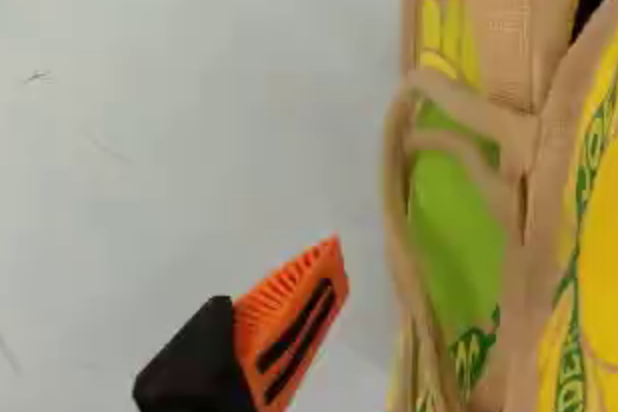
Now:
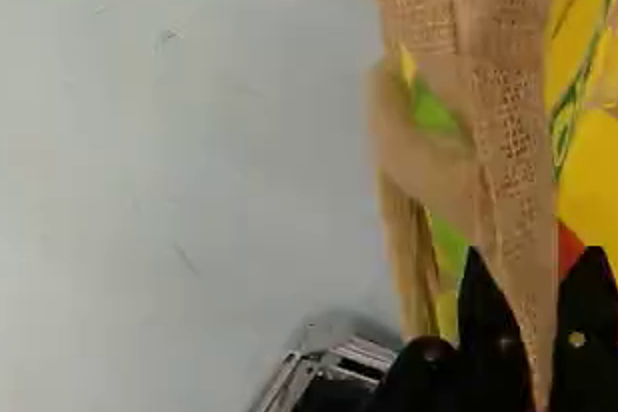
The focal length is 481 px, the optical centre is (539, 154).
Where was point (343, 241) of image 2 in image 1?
hidden
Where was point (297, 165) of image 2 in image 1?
[167, 261]
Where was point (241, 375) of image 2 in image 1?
out of view
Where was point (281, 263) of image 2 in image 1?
[124, 375]
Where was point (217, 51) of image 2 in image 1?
[90, 106]
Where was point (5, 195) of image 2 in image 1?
out of view
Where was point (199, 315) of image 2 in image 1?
out of view
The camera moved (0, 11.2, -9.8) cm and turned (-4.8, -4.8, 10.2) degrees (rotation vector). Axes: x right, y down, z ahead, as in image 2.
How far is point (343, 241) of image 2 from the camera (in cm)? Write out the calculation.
In image 1: hidden, so can't triangulate
Estimated depth: about 64.1 cm
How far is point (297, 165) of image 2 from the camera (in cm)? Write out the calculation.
In image 1: (167, 261)
Lens distortion: small
Corrected for the turn = (167, 261) rotated by (4.8, 4.8, -10.2) degrees = (253, 270)
Disparity in y = 270 - 165 = 105 px
Pixels from centre = 270 - 154 = 116 px
Depth = (focal length * move down - pixels from centre * move ahead) / disparity = (481 * 11.2 - 116 * (-9.8)) / 105 = (5387.2 - (-1136.8)) / 105 = 6524 / 105 = 62.1 cm
